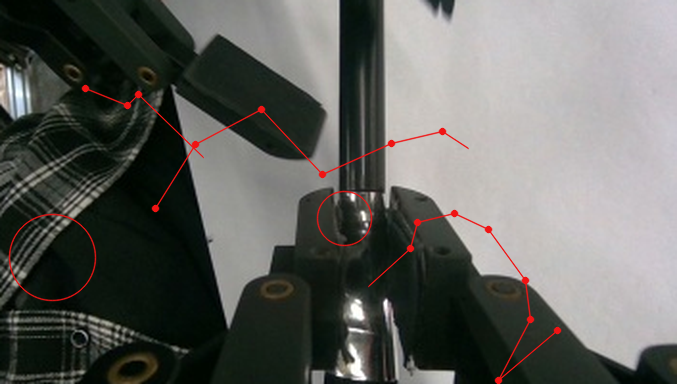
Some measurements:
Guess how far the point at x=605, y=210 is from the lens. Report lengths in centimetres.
Roughly 16.2 cm

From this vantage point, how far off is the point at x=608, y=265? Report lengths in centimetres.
Roughly 15.8 cm

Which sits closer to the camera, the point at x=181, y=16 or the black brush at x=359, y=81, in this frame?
The black brush at x=359, y=81

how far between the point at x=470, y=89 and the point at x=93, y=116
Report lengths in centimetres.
Roughly 29.4 cm

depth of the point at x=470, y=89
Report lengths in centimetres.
Roughly 18.7 cm

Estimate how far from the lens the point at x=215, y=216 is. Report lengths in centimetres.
Roughly 20.7 cm

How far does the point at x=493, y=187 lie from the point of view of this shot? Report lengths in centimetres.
Roughly 17.5 cm

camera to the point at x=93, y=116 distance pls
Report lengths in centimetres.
Roughly 33.0 cm

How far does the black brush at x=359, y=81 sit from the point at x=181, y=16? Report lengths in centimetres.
Roughly 19.6 cm

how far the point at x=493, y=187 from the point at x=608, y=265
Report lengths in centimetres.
Roughly 5.0 cm

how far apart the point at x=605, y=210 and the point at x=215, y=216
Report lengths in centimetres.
Roughly 17.0 cm

